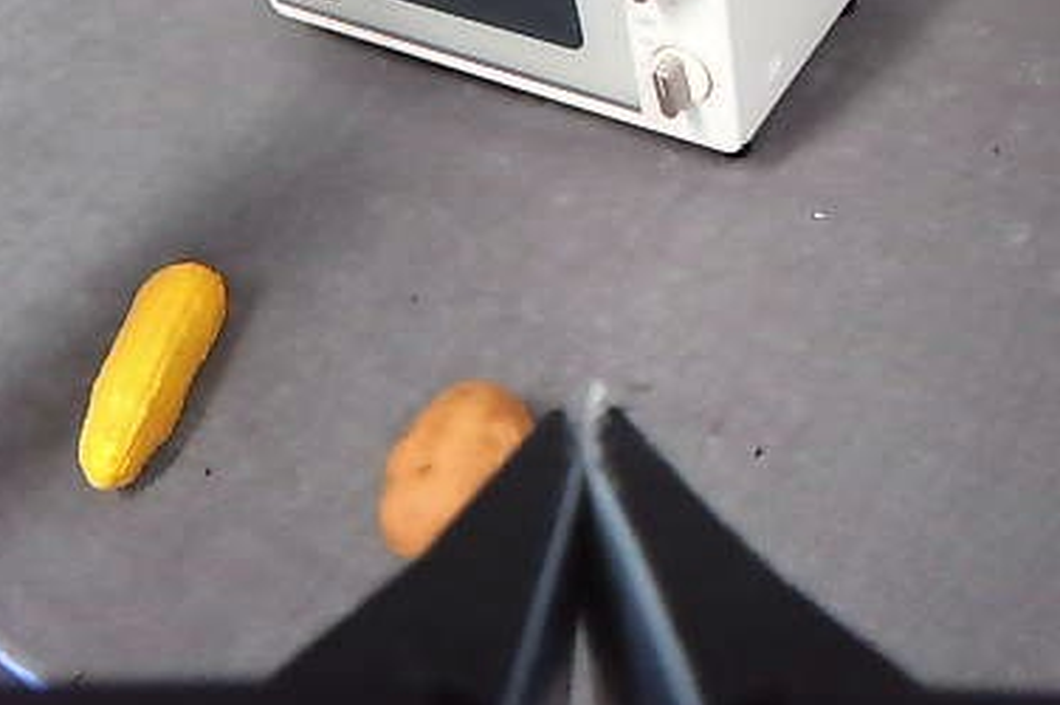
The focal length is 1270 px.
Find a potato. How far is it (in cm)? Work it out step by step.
Pixel: (469, 430)
Edges: (380, 529), (504, 389)
Span in pixels = √((504 − 380)² + (529 − 389)²) = 187 px
Actual span ≈ 8.4 cm
Depth = focal length × actual span ÷ span in pixels = 1270 × 8.4 ÷ 187 = 57.0 cm
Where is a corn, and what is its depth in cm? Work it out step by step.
Pixel: (167, 331)
Edges: (95, 487), (198, 267)
Span in pixels = √((198 − 95)² + (487 − 267)²) = 243 px
Actual span ≈ 12.7 cm
Depth = focal length × actual span ÷ span in pixels = 1270 × 12.7 ÷ 243 = 66.4 cm
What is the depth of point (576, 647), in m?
0.123
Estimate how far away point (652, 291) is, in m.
0.686
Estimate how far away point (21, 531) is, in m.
0.641
